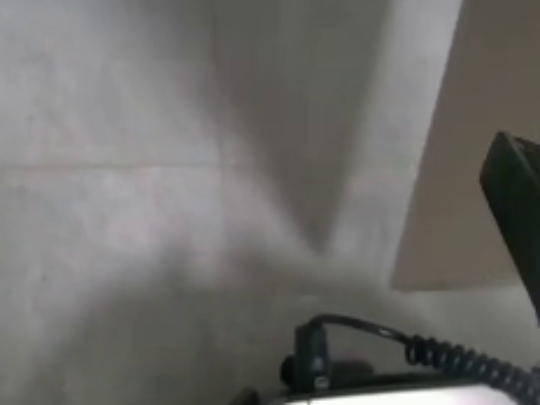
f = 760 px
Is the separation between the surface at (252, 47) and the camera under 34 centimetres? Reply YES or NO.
NO
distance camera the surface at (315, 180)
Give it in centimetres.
84.0 centimetres
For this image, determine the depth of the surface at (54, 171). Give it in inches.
30.1 inches
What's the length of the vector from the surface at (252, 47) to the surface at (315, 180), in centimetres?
16.1 centimetres
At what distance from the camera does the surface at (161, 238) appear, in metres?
0.785 metres
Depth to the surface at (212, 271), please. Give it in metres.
0.794 metres
